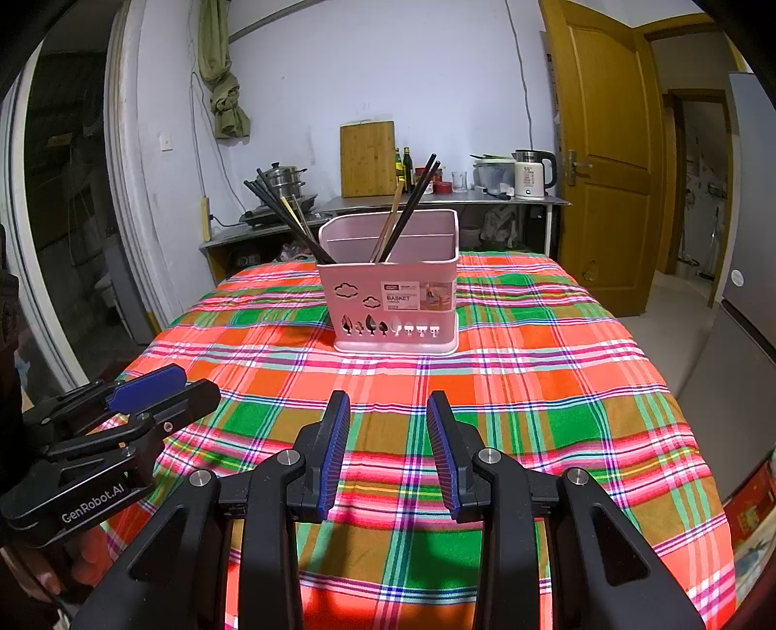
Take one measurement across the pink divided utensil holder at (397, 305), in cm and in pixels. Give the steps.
Real size ≈ 13.8 cm
Edge pixels: (321, 281), (456, 281)
Size in the image = 456 − 321 = 135 px
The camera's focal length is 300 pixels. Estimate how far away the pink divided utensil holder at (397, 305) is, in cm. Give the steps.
Distance = focal length × real size / size in the image = 300 × 13.8 / 135 = 30.7 cm
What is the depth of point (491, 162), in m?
1.272
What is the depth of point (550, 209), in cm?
115.6
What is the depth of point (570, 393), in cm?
23.8
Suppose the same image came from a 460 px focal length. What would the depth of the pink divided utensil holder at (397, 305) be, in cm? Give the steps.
Distance = focal length × real size / size in the image = 460 × 13.8 / 135 = 47.0 cm
